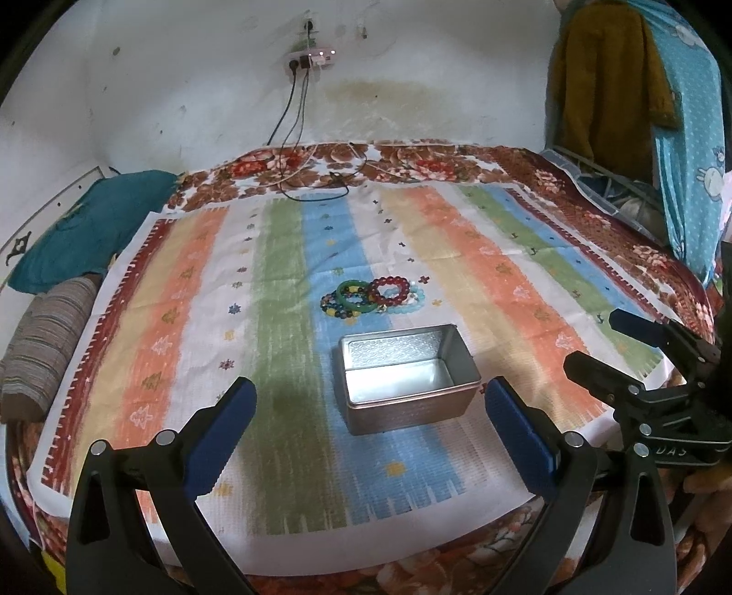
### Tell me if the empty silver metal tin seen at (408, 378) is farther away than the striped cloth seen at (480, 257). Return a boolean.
false

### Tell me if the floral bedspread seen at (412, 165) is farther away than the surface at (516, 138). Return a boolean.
false

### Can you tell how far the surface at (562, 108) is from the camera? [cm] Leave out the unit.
86.4

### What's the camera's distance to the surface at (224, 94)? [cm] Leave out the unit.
73.1

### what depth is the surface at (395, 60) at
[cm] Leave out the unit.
78.3

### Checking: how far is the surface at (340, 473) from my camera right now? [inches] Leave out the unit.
9.8

